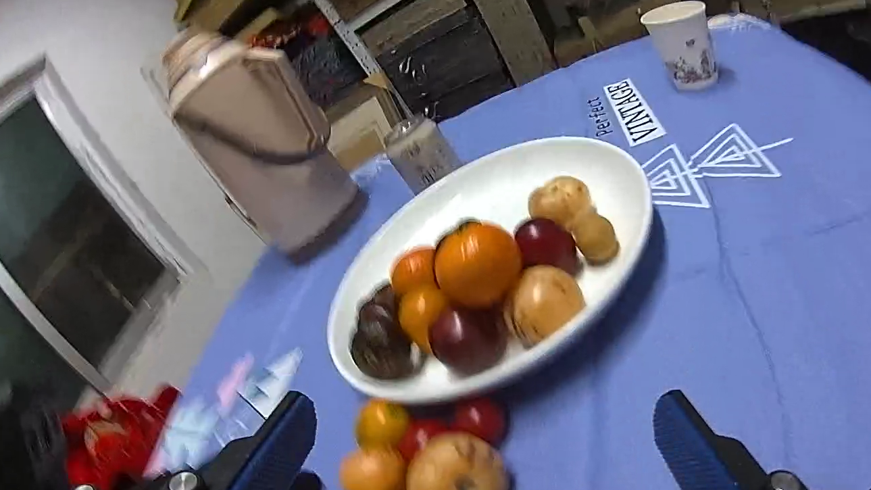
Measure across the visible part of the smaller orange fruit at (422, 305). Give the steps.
Actual span ≈ 3.5 cm
Endpoints: (410, 339), (430, 287)
Span in pixels = √((430 − 410)² + (339 − 287)²) = 56 px
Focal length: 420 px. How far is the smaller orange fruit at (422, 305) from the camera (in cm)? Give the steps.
Distance from the camera = focal length × actual span ÷ span in pixels = 420 × 3.5 ÷ 56 = 26.2 cm
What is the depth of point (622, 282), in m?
0.20
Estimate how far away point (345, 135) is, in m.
1.41
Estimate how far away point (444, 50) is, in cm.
125.9
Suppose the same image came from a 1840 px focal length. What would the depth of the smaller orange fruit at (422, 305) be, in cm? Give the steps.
Distance from the camera = focal length × actual span ÷ span in pixels = 1840 × 3.5 ÷ 56 = 115.0 cm
